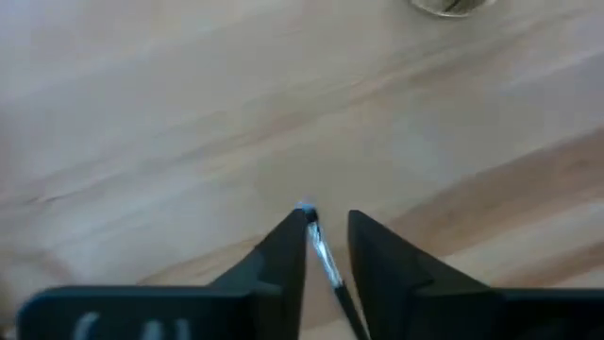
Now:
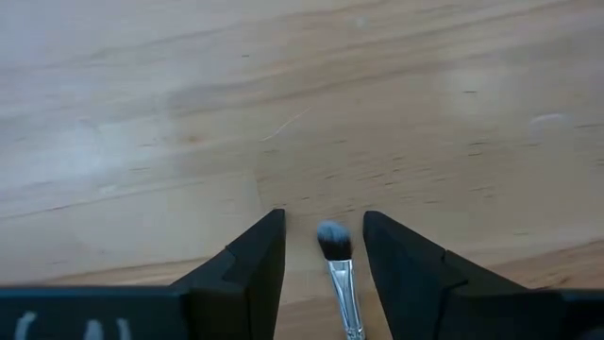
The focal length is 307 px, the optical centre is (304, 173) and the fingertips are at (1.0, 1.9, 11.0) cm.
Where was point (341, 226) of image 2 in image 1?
[311, 204]
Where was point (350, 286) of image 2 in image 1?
[325, 245]
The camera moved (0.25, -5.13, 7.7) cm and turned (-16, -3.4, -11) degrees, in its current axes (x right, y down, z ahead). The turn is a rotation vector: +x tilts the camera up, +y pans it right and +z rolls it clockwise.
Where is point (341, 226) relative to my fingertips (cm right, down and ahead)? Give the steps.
In image 1: (311, 204)
Lens distortion: small
Corrected for the turn = (311, 204) rotated by (16, 3.4, 11) degrees = (332, 121)
Shift in y = 121 - 226 = -105 px
Pixels from centre = 121 - 173 = -52 px
Depth = (focal length · move down - pixels from centre · move ahead) / shift = (307 · (-5.13) - (-52) · 7.7) / (-105) = (-1574.91 - (-400.4)) / (-105) = -1174.51 / (-105) = 11.2 cm
Right of the camera = (x - centre x) · depth / focal length = (341 - 304) · 11.2 / 307 = 1.3 cm
Down from the camera = (y - centre y) · depth / focal length = (226 - 173) · 11.2 / 307 = 1.9 cm
Offset = (right, down, depth) - fingertips = (1.3, 1.9, 11.2) - (1.0, 1.9, 11.0) = (0.3, 0.0, 0.2) cm
Between the fingers? yes
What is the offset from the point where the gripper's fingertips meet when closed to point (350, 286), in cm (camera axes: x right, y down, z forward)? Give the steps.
In image 1: (325, 245)
Lens distortion: small
Corrected for the turn = (325, 245) rotated by (16, 3.4, 11) degrees = (337, 163)
Shift in y = 163 - 286 = -123 px
Pixels from centre = 163 - 173 = -10 px
Depth = (focal length · move down - pixels from centre · move ahead) / shift = (307 · (-5.13) - (-10) · 7.7) / (-123) = (-1574.91 - (-77)) / (-123) = -1497.91 / (-123) = 12.2 cm
Right of the camera = (x - centre x) · depth / focal length = (350 - 304) · 12.2 / 307 = 1.8 cm
Down from the camera = (y - centre y) · depth / focal length = (286 - 173) · 12.2 / 307 = 4.5 cm
Offset = (right, down, depth) - fingertips = (1.8, 4.5, 12.2) - (1.0, 1.9, 11.0) = (0.8, 2.6, 1.2) cm
Between the fingers? no
